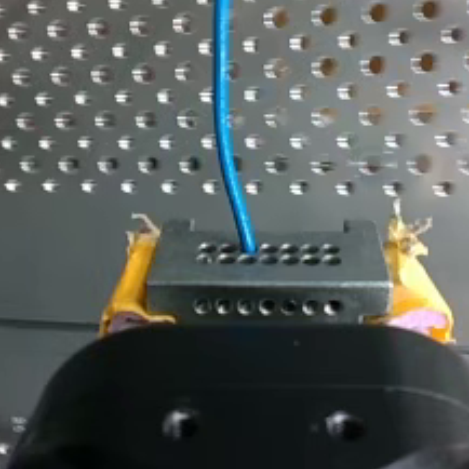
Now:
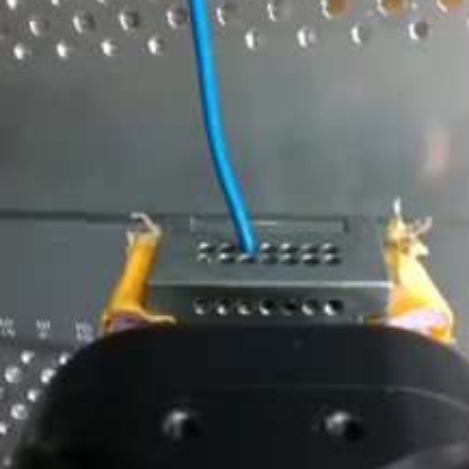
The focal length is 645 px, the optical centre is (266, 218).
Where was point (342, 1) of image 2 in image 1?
[330, 163]
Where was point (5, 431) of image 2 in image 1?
out of view
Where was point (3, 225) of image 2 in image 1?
[23, 333]
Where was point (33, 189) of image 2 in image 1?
[53, 302]
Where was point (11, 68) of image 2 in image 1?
[41, 198]
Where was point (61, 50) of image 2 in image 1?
[86, 185]
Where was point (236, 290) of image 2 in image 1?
moved
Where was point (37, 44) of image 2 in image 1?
[66, 179]
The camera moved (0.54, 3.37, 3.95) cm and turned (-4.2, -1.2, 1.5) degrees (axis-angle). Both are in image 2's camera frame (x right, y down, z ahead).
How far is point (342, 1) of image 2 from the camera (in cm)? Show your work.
In image 1: (330, 163)
Lens distortion: small
With the camera's turn undone = (330, 163) rotated by (4.2, 1.2, -1.5) degrees = (342, 113)
Parallax in y = 113 - 1 = 112 px
Pixels from centre = 113 - 218 = -105 px
Depth = (focal length * move down - pixels from centre * move ahead) / parallax = (645 * 3.37 - (-105) * 3.95) / 112 = (2173.65 - (-414.75)) / 112 = 2588.4 / 112 = 23.1 cm
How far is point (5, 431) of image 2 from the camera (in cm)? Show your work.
In image 1: out of view, so can't triangulate
Estimated depth ~ 32.9 cm
